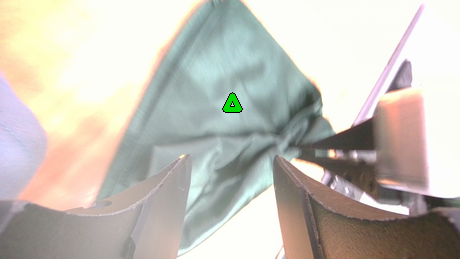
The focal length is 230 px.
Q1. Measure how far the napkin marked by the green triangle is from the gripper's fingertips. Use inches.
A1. roughly 3.1 in

